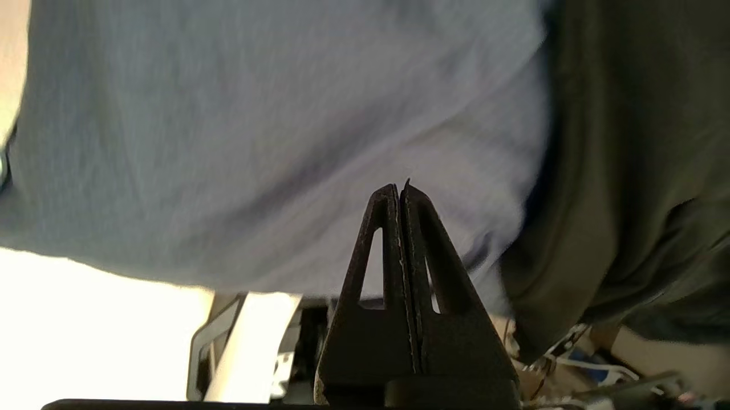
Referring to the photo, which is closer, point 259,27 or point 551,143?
point 259,27

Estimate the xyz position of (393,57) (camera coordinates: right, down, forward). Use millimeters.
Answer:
(14, -79, 187)

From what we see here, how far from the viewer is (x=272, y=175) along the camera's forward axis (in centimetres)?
19.4

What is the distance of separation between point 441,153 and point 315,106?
0.08 m

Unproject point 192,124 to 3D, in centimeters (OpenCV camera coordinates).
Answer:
(-8.3, -4.1, 17.4)

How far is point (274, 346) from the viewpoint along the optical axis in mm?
698

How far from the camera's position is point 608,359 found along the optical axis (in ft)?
5.19

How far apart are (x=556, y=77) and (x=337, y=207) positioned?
0.490 feet

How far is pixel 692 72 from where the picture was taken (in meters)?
0.20

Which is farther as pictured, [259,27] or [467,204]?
[467,204]

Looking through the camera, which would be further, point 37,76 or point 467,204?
point 467,204

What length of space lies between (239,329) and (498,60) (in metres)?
0.62

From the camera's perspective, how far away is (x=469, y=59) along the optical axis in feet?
0.64

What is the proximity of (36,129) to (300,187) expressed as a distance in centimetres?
13.3

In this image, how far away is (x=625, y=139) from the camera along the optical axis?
0.22m

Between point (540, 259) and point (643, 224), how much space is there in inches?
2.93

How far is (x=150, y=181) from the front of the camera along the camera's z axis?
18.4cm

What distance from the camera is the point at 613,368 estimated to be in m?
1.56

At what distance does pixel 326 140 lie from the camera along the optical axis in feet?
0.64

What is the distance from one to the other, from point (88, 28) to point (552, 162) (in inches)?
10.29

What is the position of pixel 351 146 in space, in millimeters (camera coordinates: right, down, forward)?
(-8, -34, 195)
